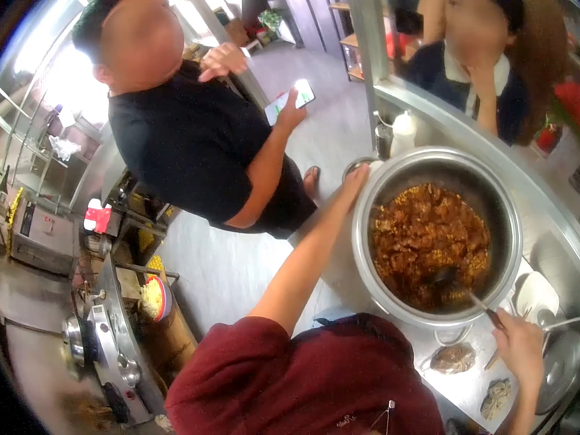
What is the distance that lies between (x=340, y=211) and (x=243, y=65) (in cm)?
41.4

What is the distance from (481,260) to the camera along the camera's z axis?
0.38 m

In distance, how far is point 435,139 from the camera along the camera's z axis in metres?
0.48

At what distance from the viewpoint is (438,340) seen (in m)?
0.45

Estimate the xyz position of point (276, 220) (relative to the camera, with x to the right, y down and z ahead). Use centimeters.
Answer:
(-5.1, 1.3, 83.4)

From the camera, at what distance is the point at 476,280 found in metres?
0.38

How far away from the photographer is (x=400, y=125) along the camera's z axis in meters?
0.50

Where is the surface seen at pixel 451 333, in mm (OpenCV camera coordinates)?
(465, 350, 461)

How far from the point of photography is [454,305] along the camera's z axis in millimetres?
404

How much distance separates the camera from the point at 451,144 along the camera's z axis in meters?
0.44

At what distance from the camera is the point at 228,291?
160.3cm

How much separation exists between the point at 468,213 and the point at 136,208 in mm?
2282

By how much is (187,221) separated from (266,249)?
2.869 feet

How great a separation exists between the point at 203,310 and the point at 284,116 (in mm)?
1677

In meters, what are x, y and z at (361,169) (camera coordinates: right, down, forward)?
(0.160, -0.107, 0.474)

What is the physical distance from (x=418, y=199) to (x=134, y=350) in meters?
1.46

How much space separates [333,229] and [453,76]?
457 mm

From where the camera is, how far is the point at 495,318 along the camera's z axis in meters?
0.21
